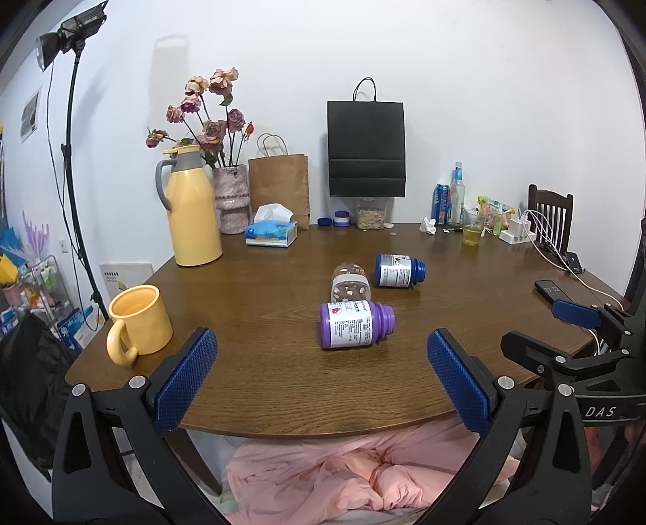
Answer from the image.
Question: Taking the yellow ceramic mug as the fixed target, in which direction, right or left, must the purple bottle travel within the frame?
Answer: left

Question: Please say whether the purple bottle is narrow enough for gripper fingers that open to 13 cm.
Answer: yes

